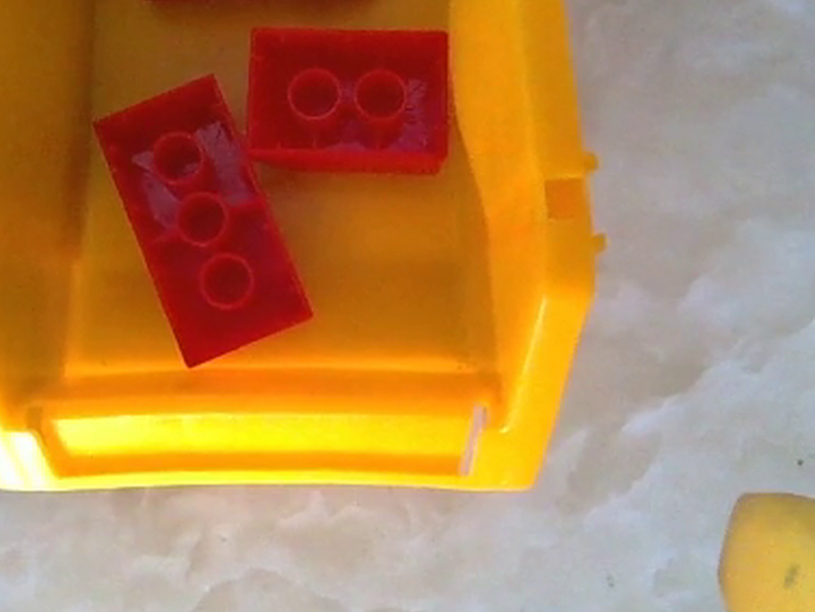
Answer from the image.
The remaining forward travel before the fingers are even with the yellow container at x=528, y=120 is 0.07 m.
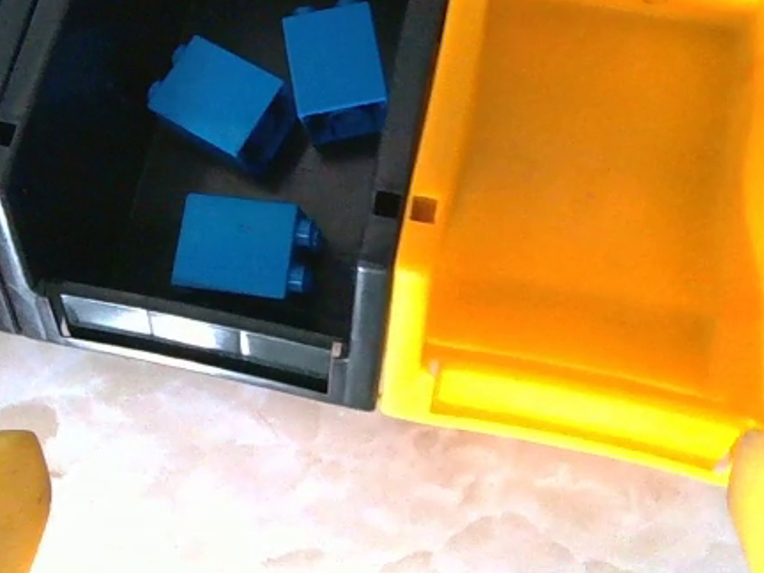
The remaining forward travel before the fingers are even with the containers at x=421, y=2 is 0.14 m.
